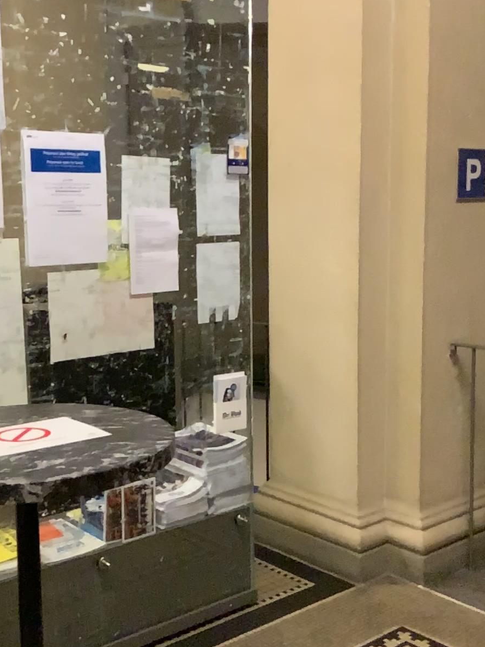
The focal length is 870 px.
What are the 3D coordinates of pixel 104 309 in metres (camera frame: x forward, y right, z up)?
(2.93, -0.47, 0.05)

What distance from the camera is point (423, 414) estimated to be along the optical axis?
3.81 m

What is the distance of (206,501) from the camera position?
335cm

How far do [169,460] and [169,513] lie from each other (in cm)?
20

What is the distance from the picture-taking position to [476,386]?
12.8 ft

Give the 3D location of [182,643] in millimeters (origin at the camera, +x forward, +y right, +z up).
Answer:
(3173, -221, -1177)

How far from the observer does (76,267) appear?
2.84m

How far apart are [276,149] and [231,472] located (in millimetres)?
1474

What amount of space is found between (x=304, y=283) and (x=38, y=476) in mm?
2374

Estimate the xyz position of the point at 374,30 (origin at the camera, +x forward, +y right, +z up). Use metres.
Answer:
(3.64, 0.54, 1.21)

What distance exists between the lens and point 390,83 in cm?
366

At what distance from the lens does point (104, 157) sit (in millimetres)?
2866

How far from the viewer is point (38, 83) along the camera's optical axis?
268 cm

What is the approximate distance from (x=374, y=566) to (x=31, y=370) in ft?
5.98

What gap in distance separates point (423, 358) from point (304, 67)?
4.39 feet

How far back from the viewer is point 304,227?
3.83 m

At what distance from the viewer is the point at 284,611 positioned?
344cm

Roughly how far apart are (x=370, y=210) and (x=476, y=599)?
1649 millimetres
